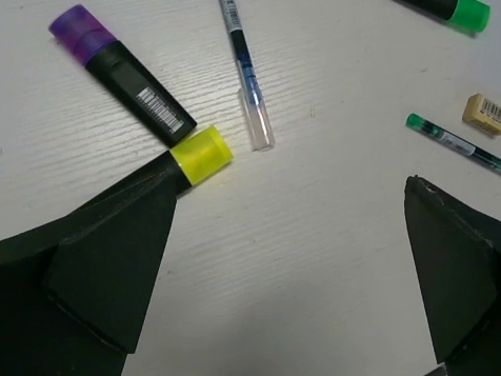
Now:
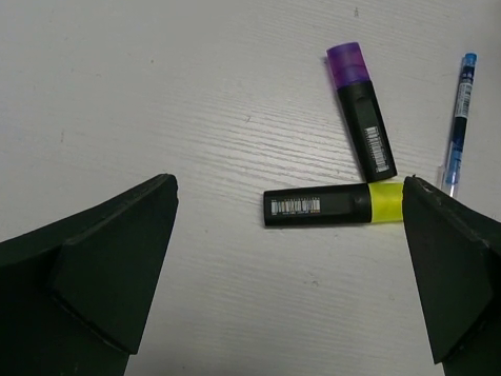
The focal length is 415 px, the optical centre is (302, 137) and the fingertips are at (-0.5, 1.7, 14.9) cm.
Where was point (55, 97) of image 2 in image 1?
out of view
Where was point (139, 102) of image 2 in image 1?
out of view
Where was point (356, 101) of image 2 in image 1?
[112, 70]
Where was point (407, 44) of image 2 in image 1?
out of view
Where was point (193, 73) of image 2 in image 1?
out of view
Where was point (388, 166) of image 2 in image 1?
[183, 121]
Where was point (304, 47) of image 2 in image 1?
[23, 36]
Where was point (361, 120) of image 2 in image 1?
[128, 88]
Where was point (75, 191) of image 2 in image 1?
out of view
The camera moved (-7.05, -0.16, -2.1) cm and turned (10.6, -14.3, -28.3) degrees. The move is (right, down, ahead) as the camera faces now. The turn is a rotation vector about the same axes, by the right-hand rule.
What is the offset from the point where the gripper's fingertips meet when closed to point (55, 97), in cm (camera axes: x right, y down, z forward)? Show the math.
In image 1: out of view, so can't triangulate
Depth ≈ 28.4 cm
Right of the camera ≈ -17.1 cm
Down from the camera ≈ -2.8 cm
From the fingertips = (right, down, depth) - fingertips = (-17.1, -2.8, 28.4) - (-0.5, 1.7, 14.9) = (-16.6, -4.5, 13.5) cm
Would the fingertips close on that exact spot? no
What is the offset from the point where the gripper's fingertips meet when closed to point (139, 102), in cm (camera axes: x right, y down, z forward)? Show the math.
In image 1: out of view, so can't triangulate
Depth ≈ 29.1 cm
Right of the camera = (x - centre x) × depth / focal length = (139 - 302) × 29.1 / 415 = -11.4 cm
Down from the camera = (y - centre y) × depth / focal length = (102 - 137) × 29.1 / 415 = -2.5 cm
From the fingertips = (right, down, depth) - fingertips = (-11.4, -2.5, 29.1) - (-0.5, 1.7, 14.9) = (-10.9, -4.2, 14.2) cm
Would the fingertips close on that exact spot? no
